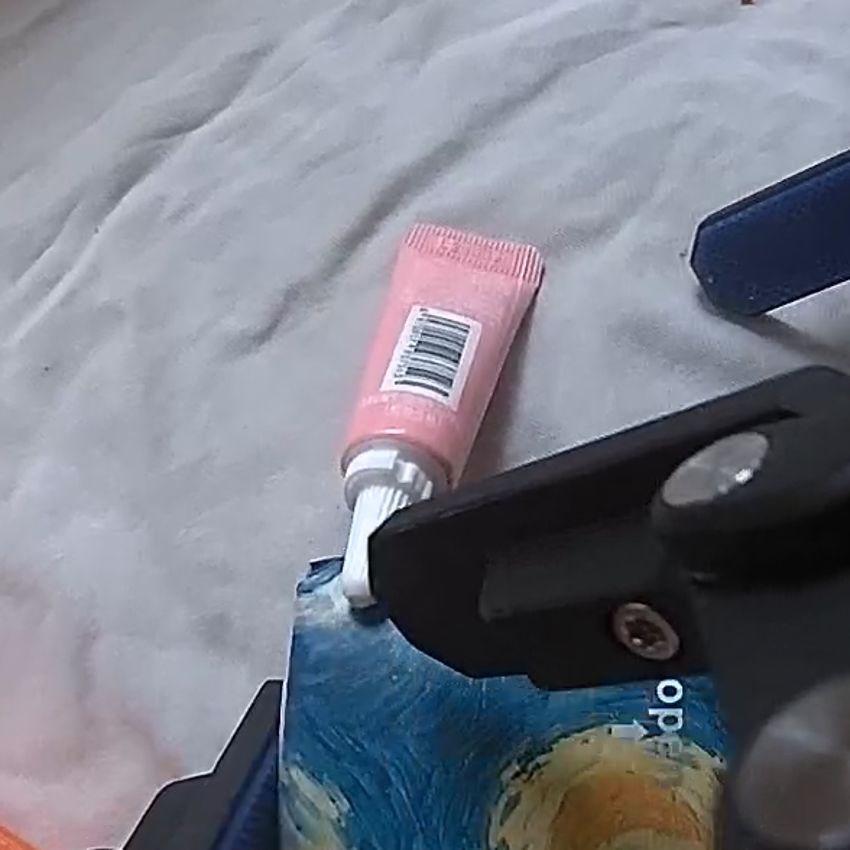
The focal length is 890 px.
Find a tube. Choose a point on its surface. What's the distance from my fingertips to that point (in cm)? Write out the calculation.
Where the fingertips would meet: pixel (538, 706), depth ≈ 13.1 cm
Tube: pixel (457, 304), depth ≈ 14.2 cm
Ahead = object depth - fingertip depth = 14.2 - 13.1 = 1.1 cm
Right of the fingertips ≈ -1.3 cm
Down from the fingertips ≈ -6.2 cm
Straight-line distance = √(ahead² + right² + down²) = √(1.1² + (-1.3)² + (-6.2)²) = 6.4 cm
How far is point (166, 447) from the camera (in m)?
0.135
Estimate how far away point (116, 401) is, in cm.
13.7
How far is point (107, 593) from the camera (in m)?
0.126
